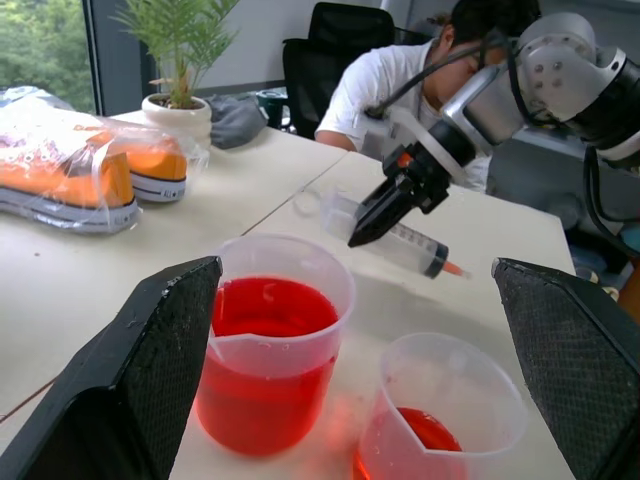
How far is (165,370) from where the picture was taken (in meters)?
0.068

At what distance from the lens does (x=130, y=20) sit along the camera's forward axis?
466mm

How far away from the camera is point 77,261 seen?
0.347 meters

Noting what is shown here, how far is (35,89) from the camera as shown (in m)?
0.477

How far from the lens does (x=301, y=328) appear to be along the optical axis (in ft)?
0.856

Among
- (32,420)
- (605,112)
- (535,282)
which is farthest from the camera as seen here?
(605,112)

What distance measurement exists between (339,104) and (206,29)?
46.1 centimetres

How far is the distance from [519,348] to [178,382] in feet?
0.242

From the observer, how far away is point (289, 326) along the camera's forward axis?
26.5 centimetres

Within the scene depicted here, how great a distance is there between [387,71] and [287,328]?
82.6 centimetres

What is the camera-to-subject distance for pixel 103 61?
95.1 centimetres

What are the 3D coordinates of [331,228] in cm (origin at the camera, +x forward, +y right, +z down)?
(35.4, 1.0, -1.4)

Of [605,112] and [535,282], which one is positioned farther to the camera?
[605,112]

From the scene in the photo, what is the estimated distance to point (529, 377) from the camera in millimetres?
85

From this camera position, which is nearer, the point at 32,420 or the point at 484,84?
the point at 32,420

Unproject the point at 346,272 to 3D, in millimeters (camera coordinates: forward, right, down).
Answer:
(237, 15, 17)

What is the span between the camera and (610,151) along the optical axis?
301 millimetres

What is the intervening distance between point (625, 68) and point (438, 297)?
0.236 metres

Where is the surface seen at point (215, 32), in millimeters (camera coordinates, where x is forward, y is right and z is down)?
(507, -136, -274)

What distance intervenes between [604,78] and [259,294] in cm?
28.3

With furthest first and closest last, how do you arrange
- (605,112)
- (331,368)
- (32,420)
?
(605,112)
(331,368)
(32,420)

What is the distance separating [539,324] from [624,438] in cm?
2.4

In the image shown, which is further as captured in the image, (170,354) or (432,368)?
(432,368)
